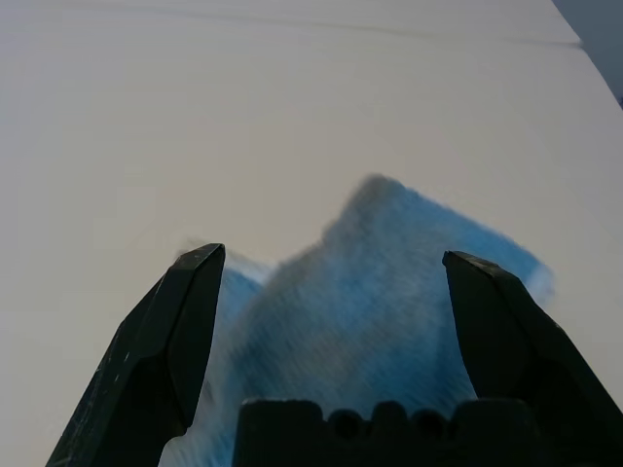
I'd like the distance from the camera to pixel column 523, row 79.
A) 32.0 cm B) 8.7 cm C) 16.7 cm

A) 32.0 cm

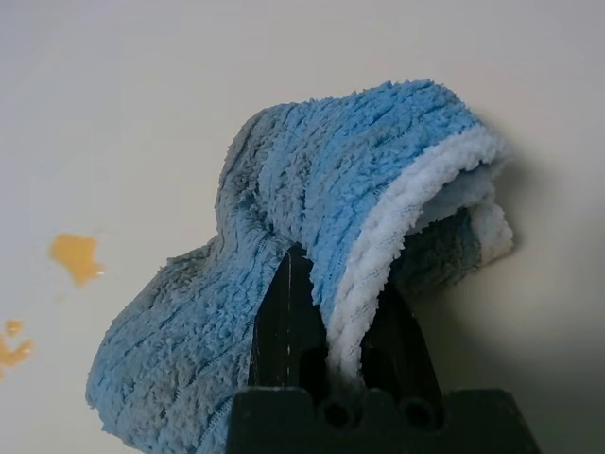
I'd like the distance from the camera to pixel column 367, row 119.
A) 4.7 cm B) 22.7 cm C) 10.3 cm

C) 10.3 cm

